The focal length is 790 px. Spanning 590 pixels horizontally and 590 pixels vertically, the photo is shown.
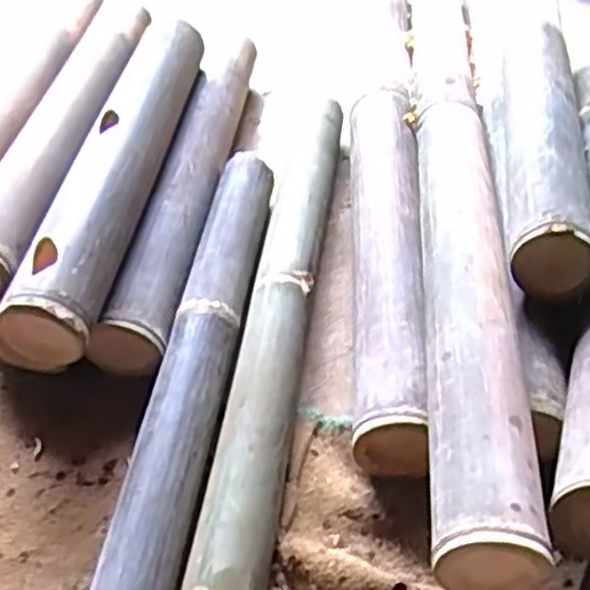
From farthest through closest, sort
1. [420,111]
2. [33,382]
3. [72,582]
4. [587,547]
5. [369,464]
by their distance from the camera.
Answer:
[420,111], [33,382], [369,464], [72,582], [587,547]

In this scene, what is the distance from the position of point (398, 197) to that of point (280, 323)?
0.653 feet

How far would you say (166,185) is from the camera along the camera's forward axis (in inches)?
31.78

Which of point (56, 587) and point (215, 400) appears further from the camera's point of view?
point (215, 400)

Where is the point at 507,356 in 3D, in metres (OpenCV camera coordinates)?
(0.159, 0.046, 0.592)

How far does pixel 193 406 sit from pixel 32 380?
0.18 meters

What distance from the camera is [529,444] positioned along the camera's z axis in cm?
54.6

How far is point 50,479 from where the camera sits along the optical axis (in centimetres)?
66.1

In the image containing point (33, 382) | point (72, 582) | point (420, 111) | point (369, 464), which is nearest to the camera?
point (72, 582)

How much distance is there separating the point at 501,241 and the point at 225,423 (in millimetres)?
295

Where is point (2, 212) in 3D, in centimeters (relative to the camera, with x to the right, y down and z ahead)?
(-28.3, -8.0, 76.0)

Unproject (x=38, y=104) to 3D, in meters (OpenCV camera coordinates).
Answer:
(-0.299, -0.222, 0.917)

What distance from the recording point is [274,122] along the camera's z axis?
101.5 cm

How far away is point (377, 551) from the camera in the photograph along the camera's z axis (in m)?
0.62

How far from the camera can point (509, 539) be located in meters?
0.47

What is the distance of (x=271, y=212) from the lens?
2.831 feet

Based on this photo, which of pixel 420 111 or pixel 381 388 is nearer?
pixel 381 388

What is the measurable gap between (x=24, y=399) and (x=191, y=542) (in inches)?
9.21

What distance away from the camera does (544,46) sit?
0.86 metres

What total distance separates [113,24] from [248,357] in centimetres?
59.3

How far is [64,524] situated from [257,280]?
28.1 cm

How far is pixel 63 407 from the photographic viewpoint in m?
0.70

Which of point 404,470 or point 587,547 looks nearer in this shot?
point 587,547
